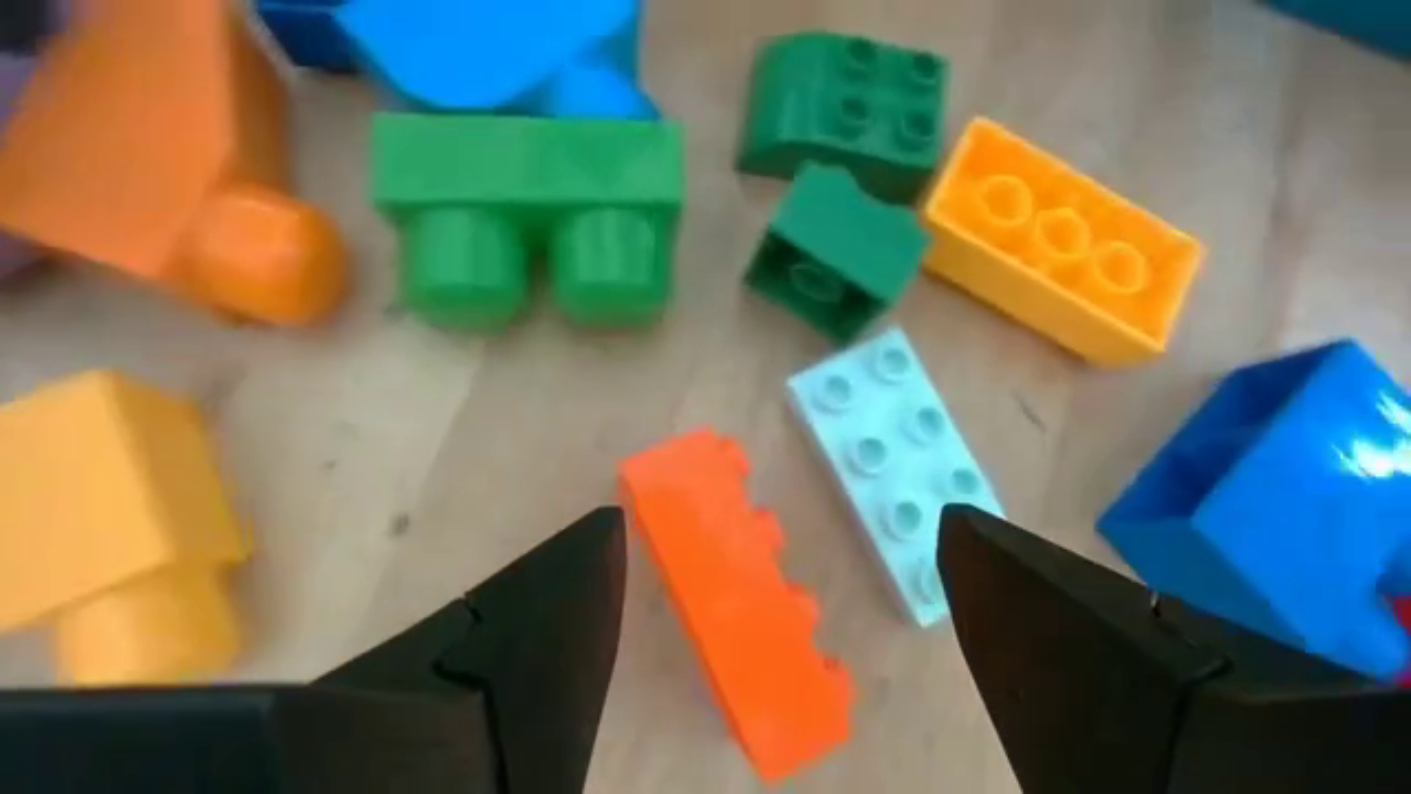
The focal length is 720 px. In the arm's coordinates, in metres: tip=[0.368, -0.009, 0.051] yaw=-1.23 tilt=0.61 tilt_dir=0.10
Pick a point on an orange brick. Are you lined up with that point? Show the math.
Orange brick: pixel (733, 596)
Where the gripper would land if lowered straight down: (739, 539)
Error right in the picture ≈ -0.001 m
Error up in the picture ≈ -0.011 m
Picture right, in the arm's axes = (cos(yaw), sin(yaw)) = (cos(-1.23), sin(-1.23)) = (0.334, -0.942)
Picture up, in the arm's axes = (-sin(yaw), cos(yaw)) = (0.942, 0.334)
Move = error right · picture right + error up · picture up = -0.001 · (0.334, -0.942) + (-0.011) · (0.942, 0.334) = (-0.011, -0.003) m
Goal = tip + move = (0.368, -0.009) + (-0.011, -0.003) = (0.357, -0.012) m
Distance to move = √((-0.011)² + (-0.003)²) = 0.011 m
Lined up (within 0.02 m)? 0.011 < 0.02, so yes
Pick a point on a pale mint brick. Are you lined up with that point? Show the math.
Pale mint brick: pixel (905, 466)
Where the gripper would land if lowered straight down: (739, 539)
Error right in the picture ≈ 0.042 m
Error up in the picture ≈ 0.018 m
Picture right, in the arm's axes = (cos(yaw), sin(yaw)) = (cos(-1.23), sin(-1.23)) = (0.334, -0.942)
Picture up, in the arm's axes = (-sin(yaw), cos(yaw)) = (0.942, 0.334)
Move = error right · picture right + error up · picture up = 0.042 · (0.334, -0.942) + 0.018 · (0.942, 0.334) = (0.031, -0.034) m
Goal = tip + move = (0.368, -0.009) + (0.031, -0.034) = (0.399, -0.043) m
Distance to move = √(0.031² + (-0.034)²) = 0.046 m
Lined up (within 0.02 m)? 0.046 ≥ 0.02, so no
